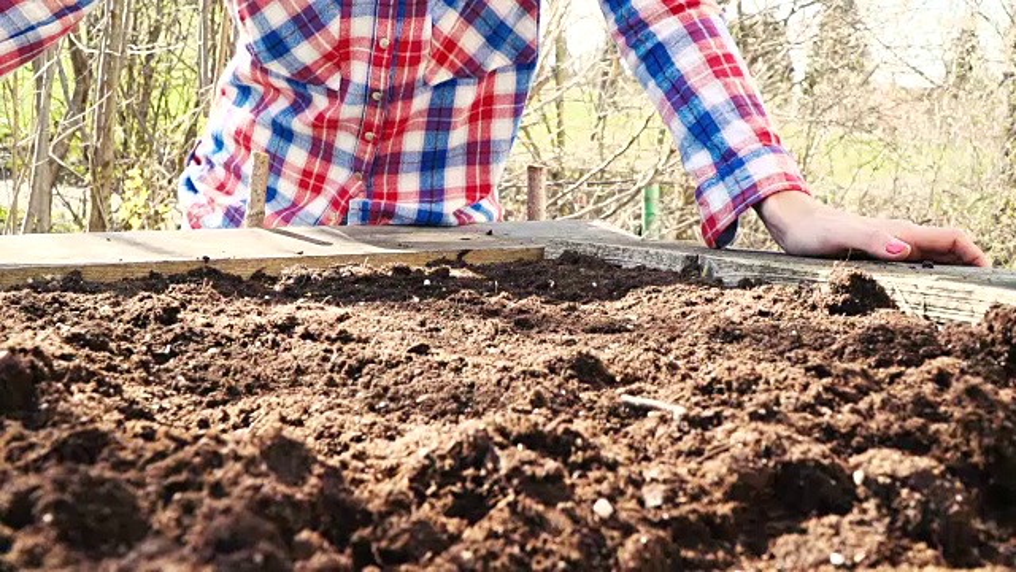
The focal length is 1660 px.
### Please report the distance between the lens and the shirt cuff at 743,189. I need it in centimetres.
About 153.1 cm.

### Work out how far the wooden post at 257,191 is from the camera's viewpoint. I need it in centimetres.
It's roughly 167.9 cm from the lens.

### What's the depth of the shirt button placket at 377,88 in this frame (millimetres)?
Roughly 1763 mm from the viewpoint.

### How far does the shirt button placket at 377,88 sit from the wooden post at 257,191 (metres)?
About 0.182 m, straight-line.

